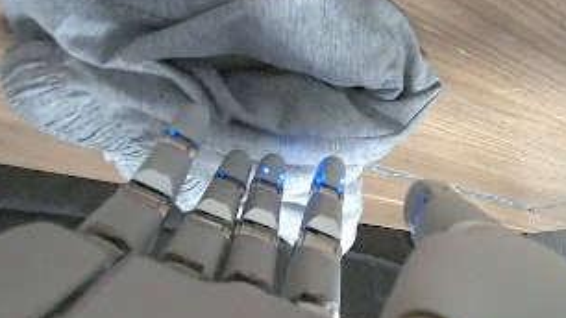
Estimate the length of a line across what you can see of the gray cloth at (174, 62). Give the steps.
Real span ~ 19.5 cm
Edges: (6, 12), (408, 133)
Apparent span = sqrt((408 - 6)**2 + (133 - 12)**2) = 420 px
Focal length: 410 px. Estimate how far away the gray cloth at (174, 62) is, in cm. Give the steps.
Depth = focal length * real span / apparent span = 410 * 19.5 / 420 = 19.0 cm
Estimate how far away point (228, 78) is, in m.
0.18
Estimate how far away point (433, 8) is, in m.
0.20
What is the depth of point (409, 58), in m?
0.20
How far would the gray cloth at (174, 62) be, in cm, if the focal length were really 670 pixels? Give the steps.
Depth = focal length * real span / apparent span = 670 * 19.5 / 420 = 31.1 cm
